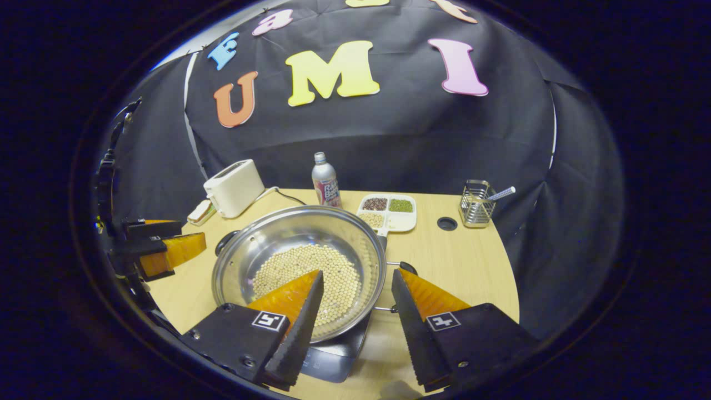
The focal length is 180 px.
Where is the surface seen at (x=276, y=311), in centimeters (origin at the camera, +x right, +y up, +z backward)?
(-4.7, -7.1, -7.9)

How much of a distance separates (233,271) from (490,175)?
81.1 cm

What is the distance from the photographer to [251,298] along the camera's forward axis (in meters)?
0.208

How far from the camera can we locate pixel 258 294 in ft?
0.726

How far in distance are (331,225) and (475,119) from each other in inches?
23.18

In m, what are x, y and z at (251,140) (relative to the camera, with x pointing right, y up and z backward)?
(-0.473, 0.325, -0.665)

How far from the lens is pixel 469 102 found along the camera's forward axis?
1.358 feet

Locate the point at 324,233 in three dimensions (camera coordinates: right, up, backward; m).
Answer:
(-0.059, -0.060, -0.322)

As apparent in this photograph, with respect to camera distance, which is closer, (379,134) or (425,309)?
(425,309)

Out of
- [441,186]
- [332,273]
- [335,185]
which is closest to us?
[332,273]

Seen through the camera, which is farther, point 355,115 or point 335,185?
point 355,115

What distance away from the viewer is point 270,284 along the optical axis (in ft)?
0.806

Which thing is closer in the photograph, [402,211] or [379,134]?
[402,211]

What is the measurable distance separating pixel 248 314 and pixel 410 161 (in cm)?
63.2

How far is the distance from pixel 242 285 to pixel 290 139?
1.997 ft

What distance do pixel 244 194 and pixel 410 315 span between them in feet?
2.243

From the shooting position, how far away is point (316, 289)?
0.384 ft

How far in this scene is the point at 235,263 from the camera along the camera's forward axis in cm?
23.6

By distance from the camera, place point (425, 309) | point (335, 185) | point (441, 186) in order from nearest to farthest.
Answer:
point (425, 309), point (335, 185), point (441, 186)

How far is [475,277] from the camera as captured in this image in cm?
26.6

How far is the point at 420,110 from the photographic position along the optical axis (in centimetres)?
48.3

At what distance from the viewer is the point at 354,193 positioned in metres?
0.606

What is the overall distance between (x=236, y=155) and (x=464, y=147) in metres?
0.999
